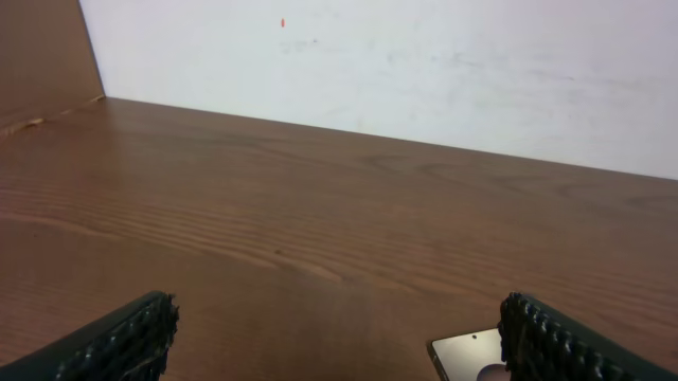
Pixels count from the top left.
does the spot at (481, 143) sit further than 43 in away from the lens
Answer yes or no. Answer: No
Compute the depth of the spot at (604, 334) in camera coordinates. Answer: Depth: 11.6 in.
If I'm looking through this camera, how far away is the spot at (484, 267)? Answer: Its depth is about 13.9 in.
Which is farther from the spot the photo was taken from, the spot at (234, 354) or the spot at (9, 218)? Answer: The more distant is the spot at (9, 218).
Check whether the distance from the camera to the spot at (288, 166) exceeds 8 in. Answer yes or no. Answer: Yes
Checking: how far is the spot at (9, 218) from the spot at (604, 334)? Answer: Estimated: 22.6 in.
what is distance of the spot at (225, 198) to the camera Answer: Close to 16.1 in.
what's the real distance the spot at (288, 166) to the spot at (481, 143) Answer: About 13.3 in.
